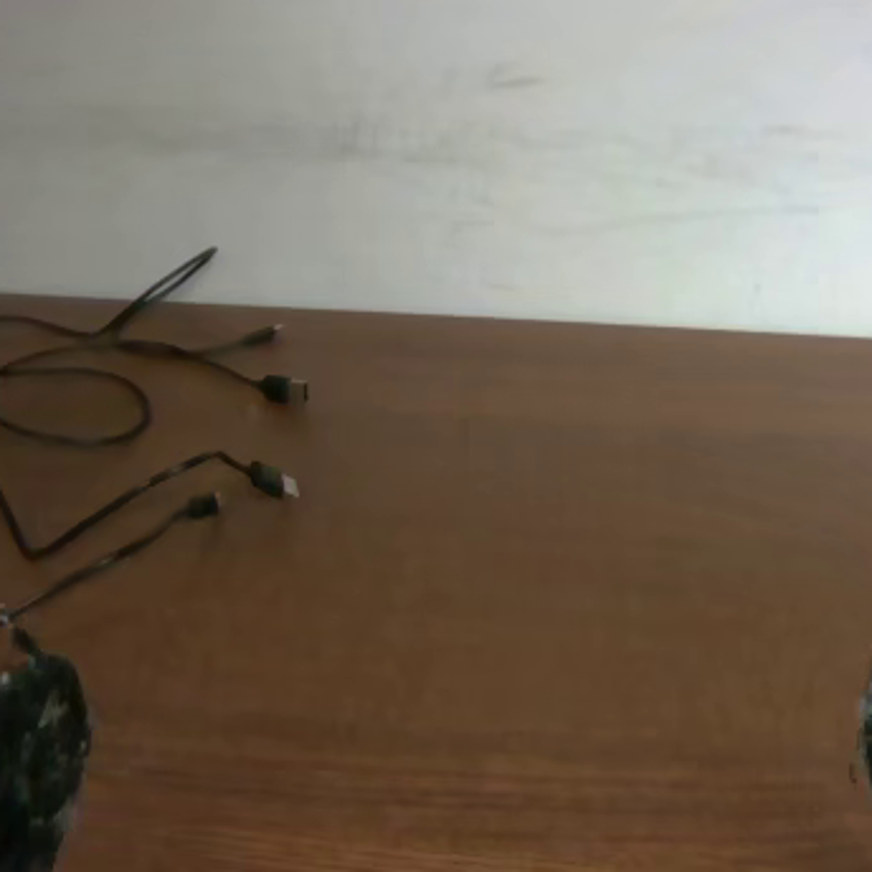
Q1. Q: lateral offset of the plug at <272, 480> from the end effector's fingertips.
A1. 11.4 centimetres to the left

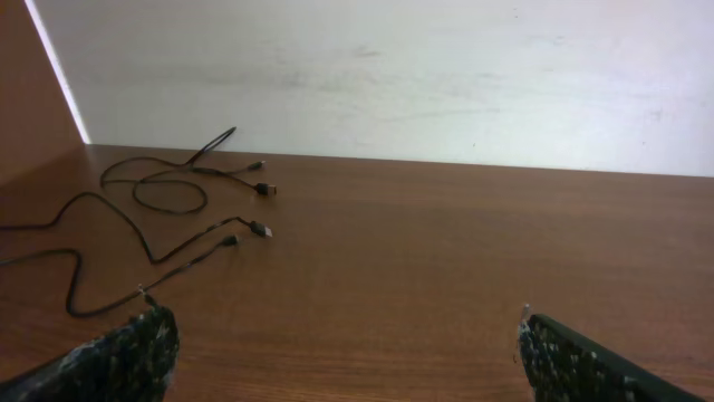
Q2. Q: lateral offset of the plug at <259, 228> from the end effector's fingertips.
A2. 11.1 centimetres to the left

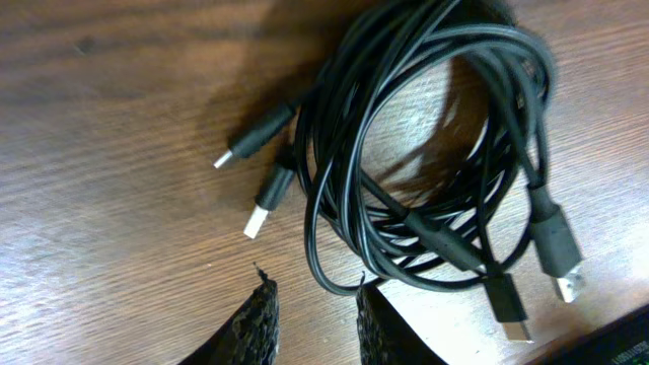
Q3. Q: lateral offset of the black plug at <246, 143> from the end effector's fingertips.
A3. 2.3 centimetres to the left

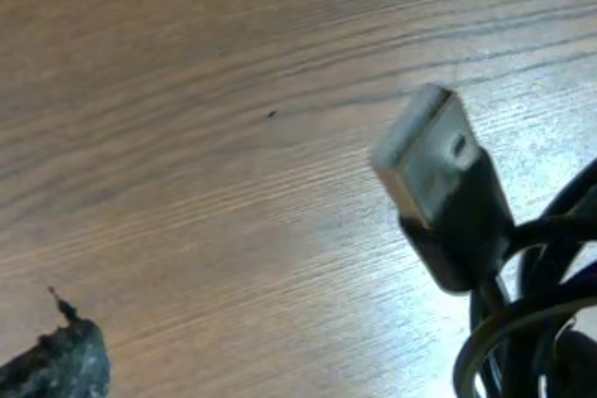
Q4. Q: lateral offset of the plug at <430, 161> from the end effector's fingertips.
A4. 1.2 centimetres to the right

